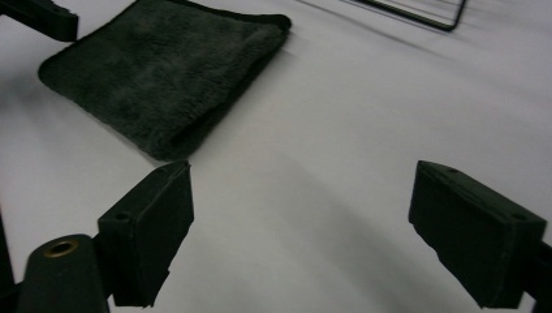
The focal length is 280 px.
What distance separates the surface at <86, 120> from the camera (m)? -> 0.24 metres.
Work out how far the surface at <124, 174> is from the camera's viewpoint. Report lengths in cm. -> 20 centimetres.
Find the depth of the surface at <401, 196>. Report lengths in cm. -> 15 centimetres.
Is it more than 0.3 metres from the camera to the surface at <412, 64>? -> Nope.
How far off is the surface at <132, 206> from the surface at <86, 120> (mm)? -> 217 millimetres.
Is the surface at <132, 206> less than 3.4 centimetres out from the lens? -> Nope.
